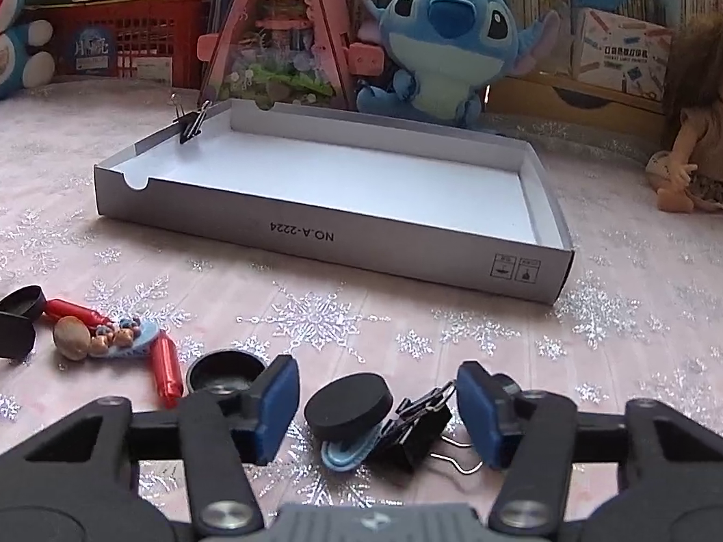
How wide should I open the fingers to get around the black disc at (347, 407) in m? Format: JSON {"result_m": 0.032}
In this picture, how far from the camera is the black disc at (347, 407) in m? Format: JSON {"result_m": 0.178}
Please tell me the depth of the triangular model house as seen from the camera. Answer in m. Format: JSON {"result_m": 0.532}
